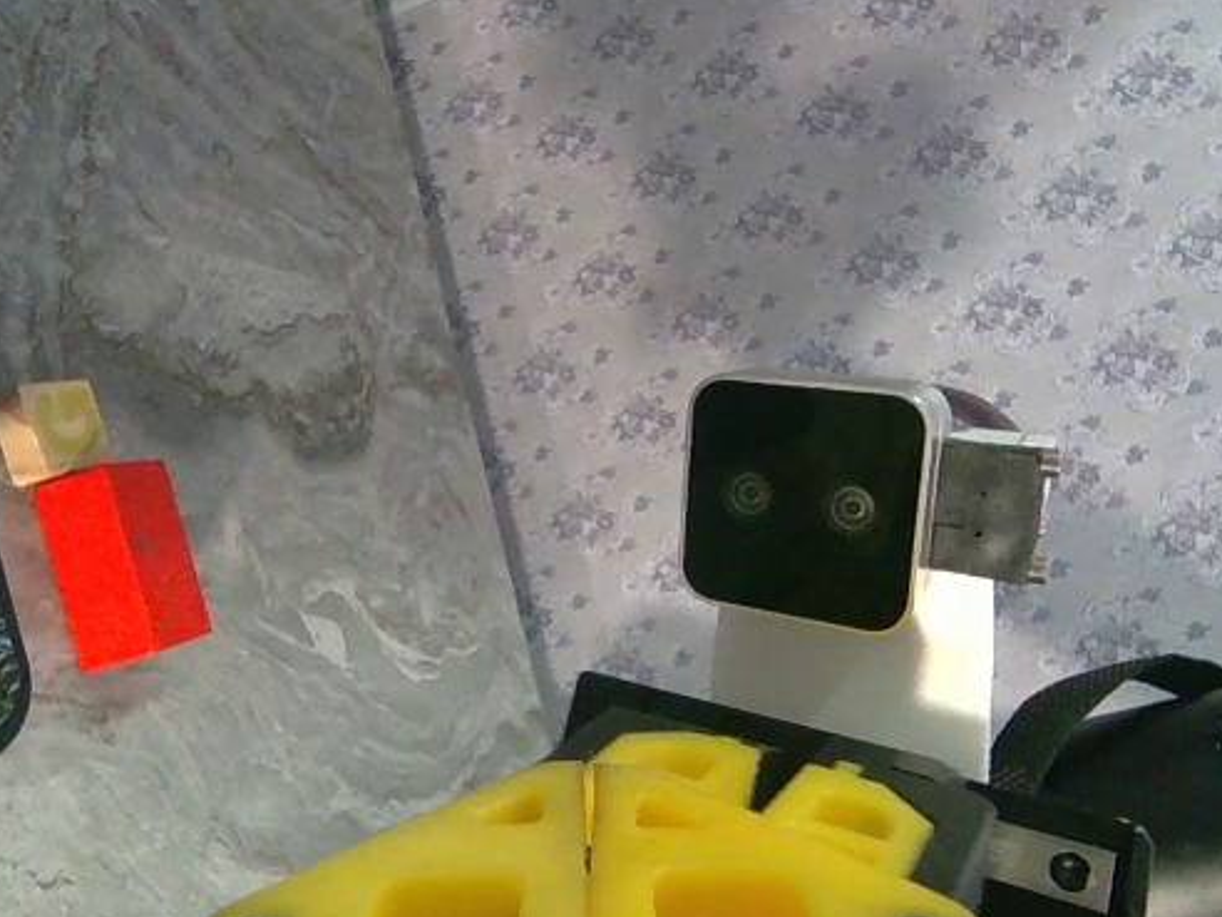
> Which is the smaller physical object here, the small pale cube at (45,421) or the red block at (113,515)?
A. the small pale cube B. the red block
A
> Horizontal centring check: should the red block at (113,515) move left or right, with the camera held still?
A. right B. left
A
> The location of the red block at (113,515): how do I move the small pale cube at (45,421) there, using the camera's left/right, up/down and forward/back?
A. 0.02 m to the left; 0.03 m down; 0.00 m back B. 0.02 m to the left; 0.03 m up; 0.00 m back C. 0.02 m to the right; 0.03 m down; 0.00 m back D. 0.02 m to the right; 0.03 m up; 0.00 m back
C
